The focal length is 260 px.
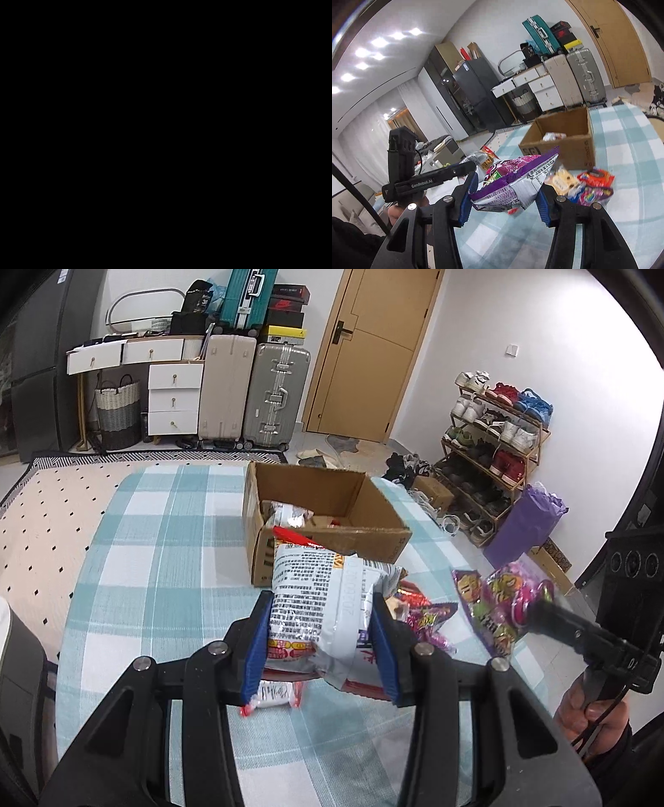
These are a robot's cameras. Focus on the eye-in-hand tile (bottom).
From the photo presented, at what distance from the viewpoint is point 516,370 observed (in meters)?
1.26

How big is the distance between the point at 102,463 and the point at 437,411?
2.71 meters

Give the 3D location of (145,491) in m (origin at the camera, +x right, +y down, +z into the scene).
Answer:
(-0.360, -0.087, 0.409)

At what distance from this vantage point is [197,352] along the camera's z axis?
1142mm

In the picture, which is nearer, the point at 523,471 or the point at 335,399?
the point at 523,471

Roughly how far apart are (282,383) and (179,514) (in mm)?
1400

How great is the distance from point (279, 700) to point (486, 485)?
180.4 cm

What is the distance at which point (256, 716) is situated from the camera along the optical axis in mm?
208

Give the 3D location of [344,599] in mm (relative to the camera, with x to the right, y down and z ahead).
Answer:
(5, 26, 111)

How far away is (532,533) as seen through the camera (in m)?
1.14

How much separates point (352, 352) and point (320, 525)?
85.02 inches

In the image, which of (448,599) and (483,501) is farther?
(483,501)

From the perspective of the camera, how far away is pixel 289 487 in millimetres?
421

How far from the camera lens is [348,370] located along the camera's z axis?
199.7cm

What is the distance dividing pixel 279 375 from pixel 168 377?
71.8cm

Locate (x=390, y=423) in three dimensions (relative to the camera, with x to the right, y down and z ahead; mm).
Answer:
(629, -1213, 2540)

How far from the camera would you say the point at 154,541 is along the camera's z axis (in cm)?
33.4

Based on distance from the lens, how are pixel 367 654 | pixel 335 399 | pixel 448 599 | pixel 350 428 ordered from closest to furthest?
1. pixel 367 654
2. pixel 448 599
3. pixel 335 399
4. pixel 350 428

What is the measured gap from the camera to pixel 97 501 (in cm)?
91.3

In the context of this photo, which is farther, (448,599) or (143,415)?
(143,415)

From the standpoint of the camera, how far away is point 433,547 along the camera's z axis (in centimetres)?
52.8

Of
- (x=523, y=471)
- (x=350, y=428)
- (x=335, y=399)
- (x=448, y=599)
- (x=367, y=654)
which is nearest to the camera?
(x=367, y=654)

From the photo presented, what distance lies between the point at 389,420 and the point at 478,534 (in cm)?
160.3
